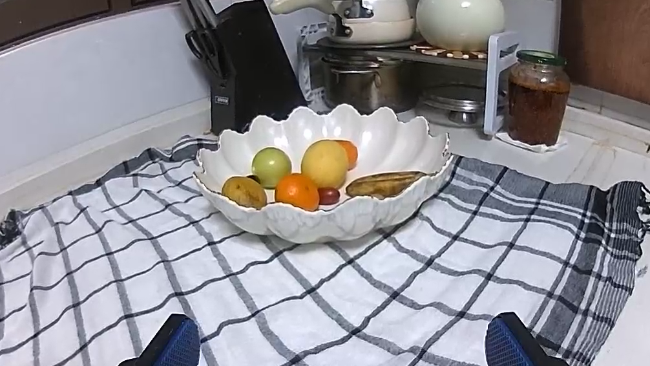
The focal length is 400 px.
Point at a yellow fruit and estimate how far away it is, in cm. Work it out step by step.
Location: (325, 162)
Edge pixels: (323, 189), (326, 140)
Apparent size = sqrt((326 - 323)**2 + (189 - 140)**2) = 49 px
True size ~ 5.7 cm
Distance from the camera = focal length * true size / apparent size = 400 * 5.7 / 49 = 46.5 cm
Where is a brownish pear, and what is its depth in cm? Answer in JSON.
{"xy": [244, 193], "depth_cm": 37.4}
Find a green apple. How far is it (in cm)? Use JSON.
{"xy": [270, 165], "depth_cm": 46.0}
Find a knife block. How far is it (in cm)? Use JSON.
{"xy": [251, 65], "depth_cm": 62.0}
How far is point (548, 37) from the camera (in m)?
0.61
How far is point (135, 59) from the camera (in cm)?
58.1
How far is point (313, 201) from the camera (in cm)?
40.6
